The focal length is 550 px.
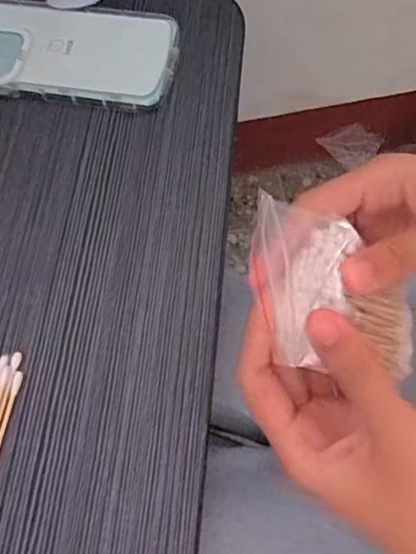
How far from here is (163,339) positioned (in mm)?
314

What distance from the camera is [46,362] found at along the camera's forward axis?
309mm

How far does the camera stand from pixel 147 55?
0.358m

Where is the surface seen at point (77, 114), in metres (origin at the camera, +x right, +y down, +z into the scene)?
(-0.088, -0.112, 0.354)

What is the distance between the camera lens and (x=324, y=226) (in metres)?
0.251

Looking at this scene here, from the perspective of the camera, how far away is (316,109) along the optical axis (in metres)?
0.728

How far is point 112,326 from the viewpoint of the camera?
315mm

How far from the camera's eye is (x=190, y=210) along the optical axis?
337 millimetres

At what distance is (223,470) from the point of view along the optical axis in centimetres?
33.6

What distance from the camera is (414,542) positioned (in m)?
0.225
